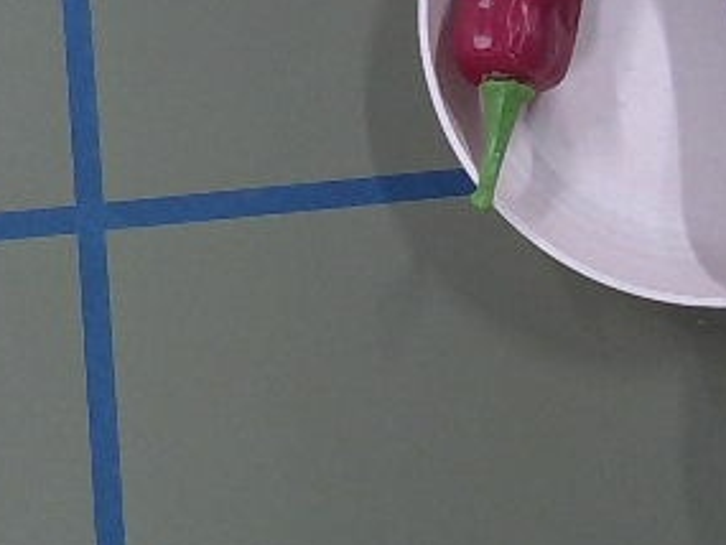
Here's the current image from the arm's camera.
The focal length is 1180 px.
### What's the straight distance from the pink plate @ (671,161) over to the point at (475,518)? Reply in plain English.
Approximately 5.6 inches.

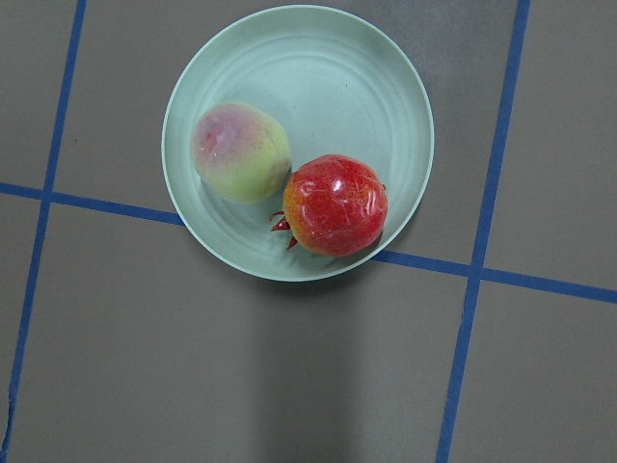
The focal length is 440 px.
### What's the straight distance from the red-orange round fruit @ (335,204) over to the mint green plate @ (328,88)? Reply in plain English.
Approximately 5.1 inches.

